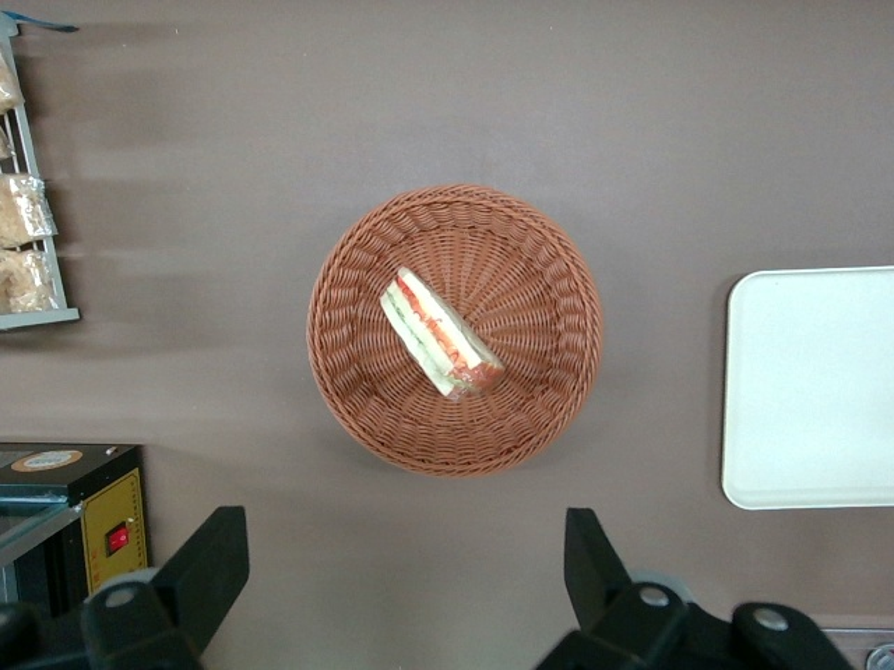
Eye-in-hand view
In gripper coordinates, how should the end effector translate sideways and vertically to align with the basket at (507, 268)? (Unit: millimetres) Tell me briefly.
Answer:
It's 74 millimetres right and 61 millimetres up.
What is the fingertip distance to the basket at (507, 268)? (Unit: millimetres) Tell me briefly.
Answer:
Approximately 428 millimetres.
